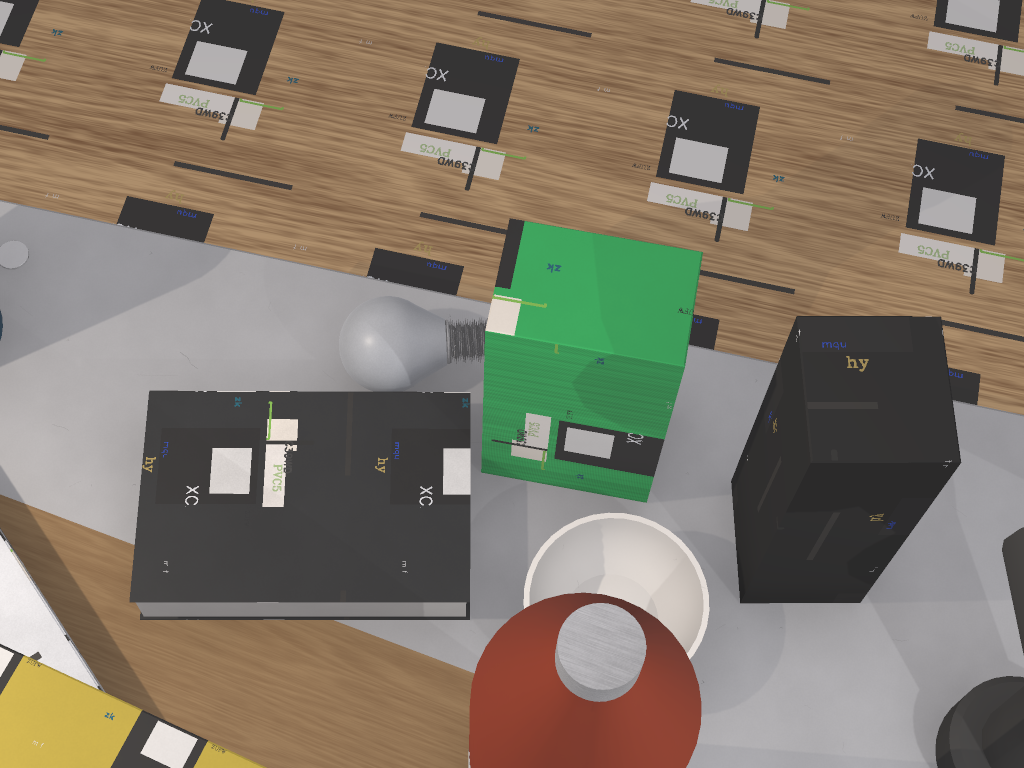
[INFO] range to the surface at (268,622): 87.5 centimeters
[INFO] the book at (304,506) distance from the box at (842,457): 30.1 centimeters
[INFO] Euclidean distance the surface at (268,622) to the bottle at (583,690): 35.7 centimeters
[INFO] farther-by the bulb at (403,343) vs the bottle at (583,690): 33.8 centimeters
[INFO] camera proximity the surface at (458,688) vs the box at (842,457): The box at (842,457)
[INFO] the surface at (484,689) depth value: 61.7 centimeters
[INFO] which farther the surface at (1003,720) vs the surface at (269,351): The surface at (269,351)
